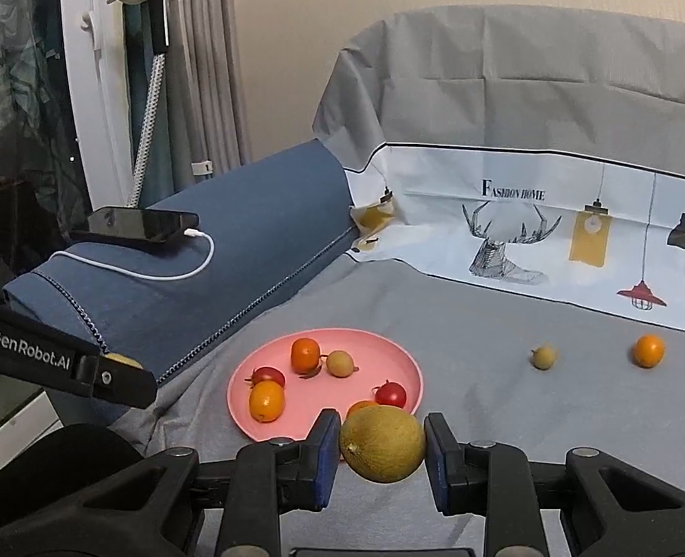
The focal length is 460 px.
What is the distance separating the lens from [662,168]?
24.08 inches

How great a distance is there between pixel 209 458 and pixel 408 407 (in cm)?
19.6

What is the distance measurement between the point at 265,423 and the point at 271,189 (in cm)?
35.6

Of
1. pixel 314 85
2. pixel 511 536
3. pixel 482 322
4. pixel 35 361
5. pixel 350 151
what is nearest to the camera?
pixel 511 536

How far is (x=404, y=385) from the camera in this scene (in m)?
0.467

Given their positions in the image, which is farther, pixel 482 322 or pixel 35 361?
pixel 482 322

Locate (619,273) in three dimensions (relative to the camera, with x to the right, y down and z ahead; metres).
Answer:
(0.432, -0.014, 0.640)

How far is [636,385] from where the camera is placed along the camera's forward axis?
1.433 ft

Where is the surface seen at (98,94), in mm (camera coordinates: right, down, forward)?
(-657, -496, 1052)

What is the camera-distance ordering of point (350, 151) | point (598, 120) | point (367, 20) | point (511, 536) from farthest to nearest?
point (367, 20) > point (350, 151) > point (598, 120) > point (511, 536)

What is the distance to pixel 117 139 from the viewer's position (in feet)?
3.670

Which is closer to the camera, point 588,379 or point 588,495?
point 588,495

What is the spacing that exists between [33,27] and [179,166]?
958 mm

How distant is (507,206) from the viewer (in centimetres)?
74.7

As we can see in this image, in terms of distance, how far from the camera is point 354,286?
2.189 ft

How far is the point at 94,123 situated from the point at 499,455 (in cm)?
129.3

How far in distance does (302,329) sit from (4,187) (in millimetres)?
1519

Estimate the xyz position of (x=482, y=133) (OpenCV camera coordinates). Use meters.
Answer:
(0.234, -0.252, 0.747)

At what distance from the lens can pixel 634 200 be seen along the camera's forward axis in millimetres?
647

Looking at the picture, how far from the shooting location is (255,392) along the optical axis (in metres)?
0.442

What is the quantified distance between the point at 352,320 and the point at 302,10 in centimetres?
83.4

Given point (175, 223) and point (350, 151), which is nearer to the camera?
point (175, 223)

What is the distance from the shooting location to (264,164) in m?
0.749
